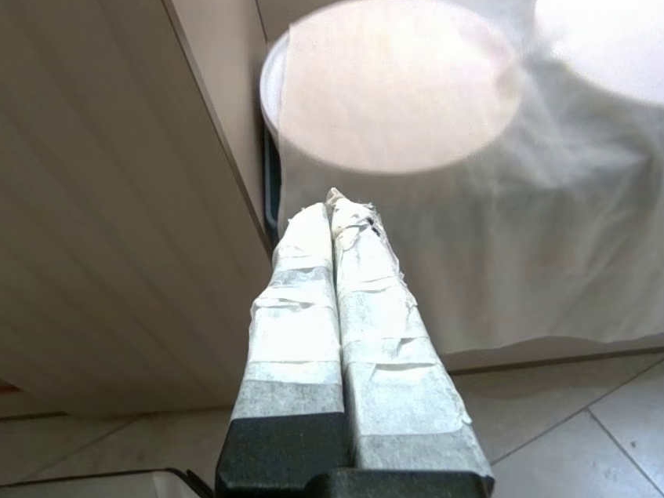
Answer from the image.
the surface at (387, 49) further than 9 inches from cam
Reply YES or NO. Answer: YES
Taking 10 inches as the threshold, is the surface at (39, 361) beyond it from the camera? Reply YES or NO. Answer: YES
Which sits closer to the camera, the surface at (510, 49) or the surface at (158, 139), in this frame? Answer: surface at (158, 139)
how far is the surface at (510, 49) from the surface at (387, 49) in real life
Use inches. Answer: 4.4
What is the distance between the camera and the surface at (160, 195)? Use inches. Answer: 13.7
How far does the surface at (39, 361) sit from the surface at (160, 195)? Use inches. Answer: 14.3
